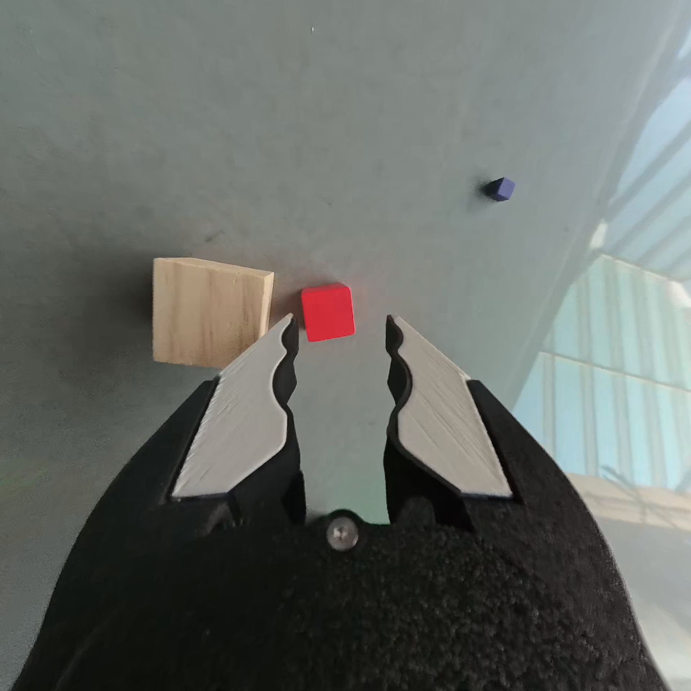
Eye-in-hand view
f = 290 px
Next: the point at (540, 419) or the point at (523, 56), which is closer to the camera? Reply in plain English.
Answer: The point at (523, 56), it seems.
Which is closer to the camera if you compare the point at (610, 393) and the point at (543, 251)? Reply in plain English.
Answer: The point at (543, 251) is closer to the camera.
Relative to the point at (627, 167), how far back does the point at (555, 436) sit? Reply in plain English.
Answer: About 2.4 in.
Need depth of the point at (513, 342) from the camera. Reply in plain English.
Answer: Around 9.0 in.
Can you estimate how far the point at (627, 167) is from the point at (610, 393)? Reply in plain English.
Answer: About 7.1 in, straight-line.
